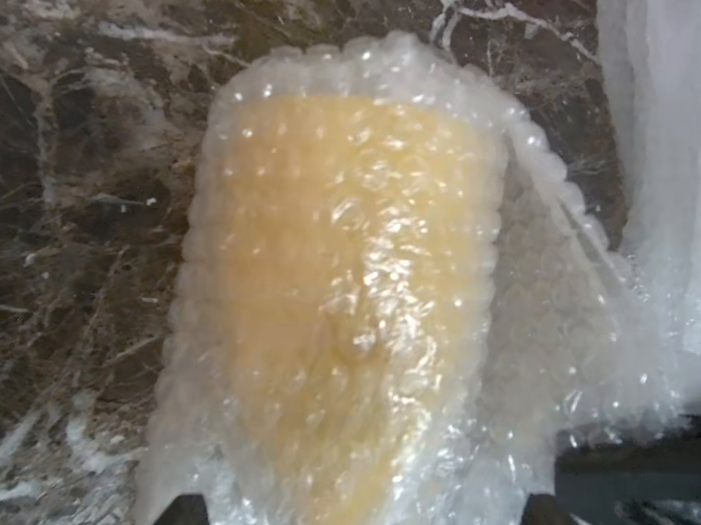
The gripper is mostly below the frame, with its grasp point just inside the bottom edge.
Which way, up or down in the wrist camera picture, should the jaws move so they point straight at the amber goblet @ x=338, y=232?
[A] down [B] up
B
If we only count the gripper's forward direction, how far is the amber goblet @ x=338, y=232 from the fingertips?
[A] 2.1 inches [B] 3.7 inches
A
